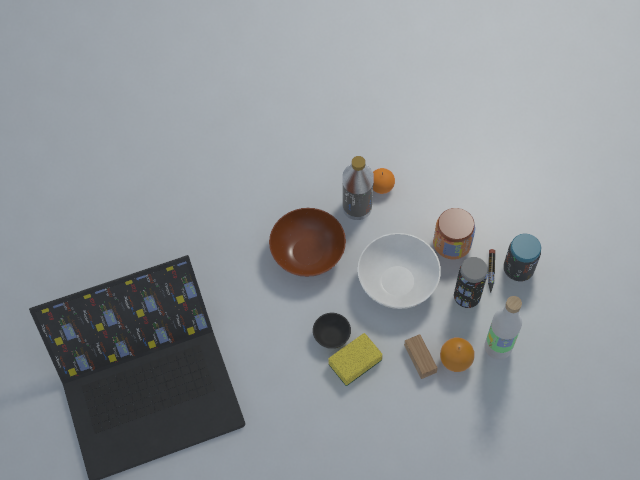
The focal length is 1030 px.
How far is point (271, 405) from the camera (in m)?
2.181
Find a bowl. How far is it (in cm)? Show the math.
Position in the image: (331, 330)
Edges: (313, 331), (350, 331)
Size in the image = 350 - 313 = 37 px
True size ≈ 8.0 cm
Depth = focal length × true size / size in the image = 1030 × 8.0 / 37 = 222.7 cm
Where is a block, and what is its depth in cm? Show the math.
Position in the image: (420, 356)
Edges: (411, 338), (429, 374)
Size in the image = √((429 - 411)² + (374 - 338)²) = 40 px
True size ≈ 8.6 cm
Depth = focal length × true size / size in the image = 1030 × 8.6 / 40 = 221.4 cm
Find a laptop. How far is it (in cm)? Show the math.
Position in the image: (139, 367)
Edges: (108, 282), (167, 454)
Size in the image = √((167 - 108)² + (454 - 282)²) = 182 px
True size ≈ 37.4 cm
Depth = focal length × true size / size in the image = 1030 × 37.4 / 182 = 211.7 cm
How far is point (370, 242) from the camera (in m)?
2.355
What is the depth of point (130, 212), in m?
2.403
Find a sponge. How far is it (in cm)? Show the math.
Position in the image: (355, 359)
Edges: (336, 373), (374, 345)
Size in the image = √((374 - 336)² + (373 - 345)²) = 47 px
True size ≈ 10.3 cm
Depth = focal length × true size / size in the image = 1030 × 10.3 / 47 = 225.7 cm
